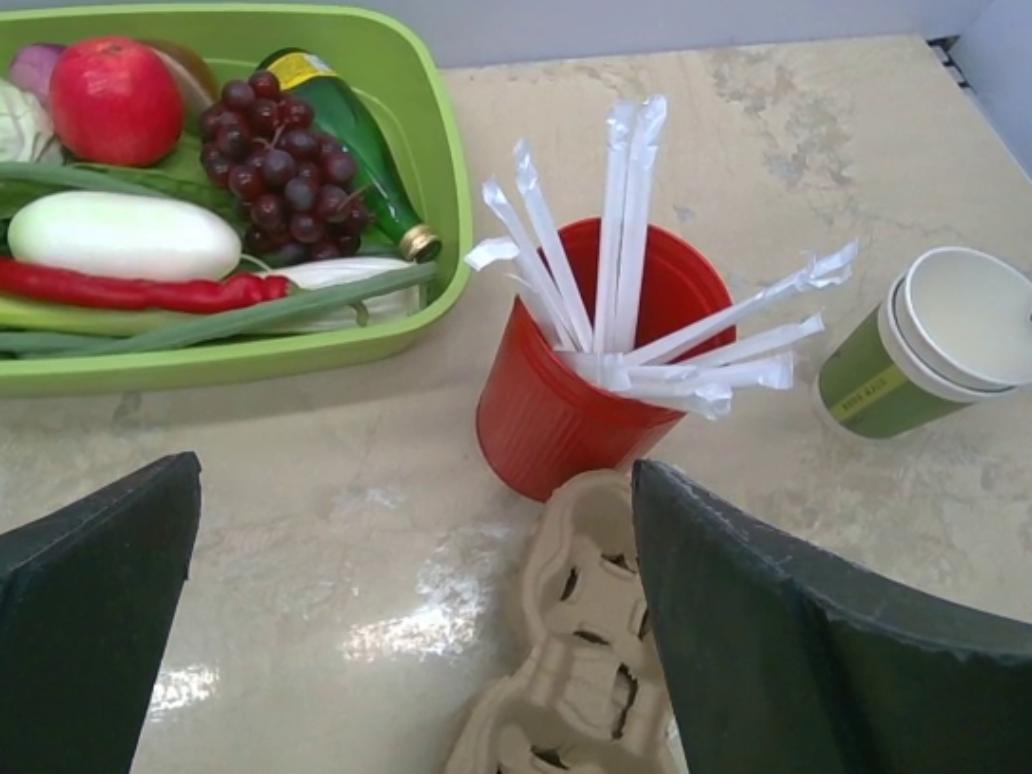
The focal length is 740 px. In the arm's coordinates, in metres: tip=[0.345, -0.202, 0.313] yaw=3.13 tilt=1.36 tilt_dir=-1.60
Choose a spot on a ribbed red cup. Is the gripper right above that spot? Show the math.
Ribbed red cup: pixel (549, 427)
Spot straight below the gripper: (382, 665)
Error right in the picture ~ 0.079 m
Error up in the picture ~ 0.103 m
Picture right, in the arm's axes = (cos(yaw), sin(yaw)) = (cos(3.13), sin(3.13)) = (-1.000, 0.012)
Picture up, in the arm's axes = (-sin(yaw), cos(yaw)) = (-0.012, -1.000)
Move = error right * picture right + error up * picture up = 0.079 * (-1.000, 0.012) + 0.103 * (-0.012, -1.000) = (-0.080, -0.102) m
Target = tip + move = (0.345, -0.202) + (-0.080, -0.102) = (0.265, -0.304) m
Distance to move = sqrt((-0.080)**2 + (-0.102)**2) = 0.130 m
Lined up (within 0.02 m)? 0.130 >= 0.02, so no
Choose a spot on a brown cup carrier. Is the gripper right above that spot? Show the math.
Brown cup carrier: pixel (575, 727)
Spot straight below the gripper: (382, 665)
Error right in the picture ~ 0.086 m
Error up in the picture ~ -0.035 m
Picture right, in the arm's axes = (cos(yaw), sin(yaw)) = (cos(3.13), sin(3.13)) = (-1.000, 0.012)
Picture up, in the arm's axes = (-sin(yaw), cos(yaw)) = (-0.012, -1.000)
Move = error right * picture right + error up * picture up = 0.086 * (-1.000, 0.012) + (-0.035) * (-0.012, -1.000) = (-0.086, 0.036) m
Target = tip + move = (0.345, -0.202) + (-0.086, 0.036) = (0.259, -0.166) m
Distance to move = sqrt((-0.086)**2 + 0.036**2) = 0.093 m
Lined up (within 0.02 m)? 0.093 >= 0.02, so no
